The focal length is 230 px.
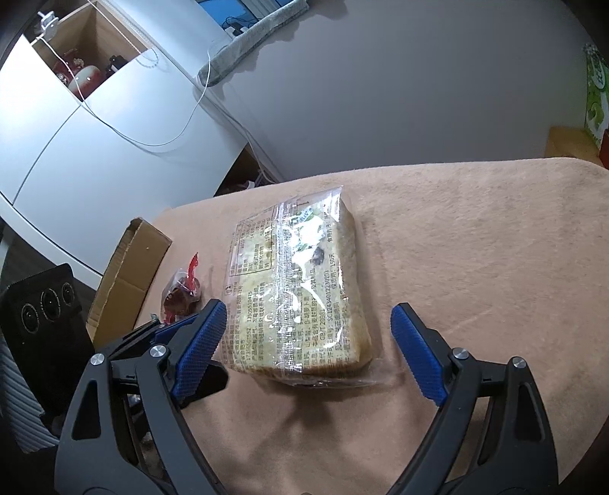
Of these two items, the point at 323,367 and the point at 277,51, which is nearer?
the point at 323,367

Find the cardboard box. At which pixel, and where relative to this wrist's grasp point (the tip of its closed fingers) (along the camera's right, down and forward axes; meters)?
[129,274], offset (-0.273, 0.015, 0.155)

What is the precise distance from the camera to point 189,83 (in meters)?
0.561

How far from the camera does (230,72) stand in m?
0.522

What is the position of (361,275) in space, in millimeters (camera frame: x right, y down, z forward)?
(34, 21, 142)

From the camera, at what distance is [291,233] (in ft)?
0.464

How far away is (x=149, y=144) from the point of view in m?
0.493

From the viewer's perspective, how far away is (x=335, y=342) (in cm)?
9.7

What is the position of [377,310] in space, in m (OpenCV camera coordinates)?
(0.040, 0.039, 0.125)

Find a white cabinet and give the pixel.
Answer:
(95, 152)

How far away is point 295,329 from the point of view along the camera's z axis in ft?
0.359

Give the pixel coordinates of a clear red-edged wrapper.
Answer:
[179, 293]

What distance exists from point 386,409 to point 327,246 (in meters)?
0.095

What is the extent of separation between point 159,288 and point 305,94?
1.865 feet

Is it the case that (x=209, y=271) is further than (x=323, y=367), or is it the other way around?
(x=209, y=271)

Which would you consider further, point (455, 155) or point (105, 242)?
point (455, 155)

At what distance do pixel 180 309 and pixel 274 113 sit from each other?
0.628 metres

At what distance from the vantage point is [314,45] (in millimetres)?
404

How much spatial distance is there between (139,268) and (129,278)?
0.022m

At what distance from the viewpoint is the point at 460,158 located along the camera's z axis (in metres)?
0.529
